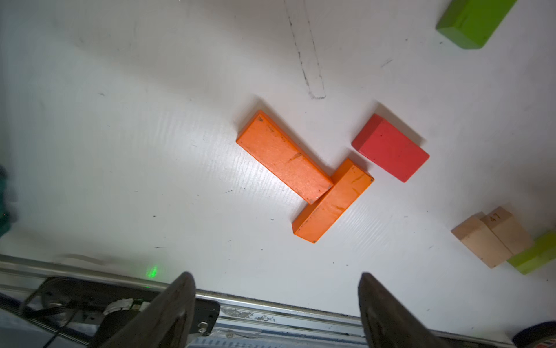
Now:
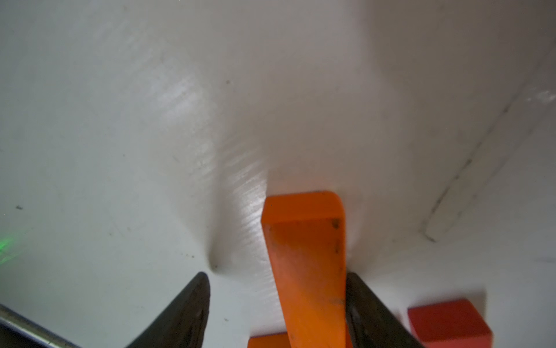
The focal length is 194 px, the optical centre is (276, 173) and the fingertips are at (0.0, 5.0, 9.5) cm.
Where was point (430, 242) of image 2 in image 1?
[322, 98]
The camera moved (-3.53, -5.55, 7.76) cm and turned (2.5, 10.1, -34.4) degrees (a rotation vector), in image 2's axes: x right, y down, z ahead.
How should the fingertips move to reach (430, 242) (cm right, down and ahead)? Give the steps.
In image 1: (322, 98)
Lens distortion: small
With the camera's turn undone = (322, 98) rotated by (-2.5, -10.1, 34.4) degrees = (318, 137)
Parallax in x = 318 - 430 = -112 px
Pixels from centre = 318 - 276 = 42 px
Depth = (focal length * move right - pixels from centre * move ahead) / parallax = (194 * (-3.53) - 42 * 7.76) / (-112) = (-684.82 - 325.92) / (-112) = -1010.74 / (-112) = 9.0 cm
Right of the camera ~ 7.2 cm
Down from the camera ~ 3.0 cm
Offset = (right, down, depth) - fingertips = (7.2, 3.0, 9.0) - (0.0, 5.0, 9.5) = (7.2, -2.0, -0.5) cm
Between the fingers? no
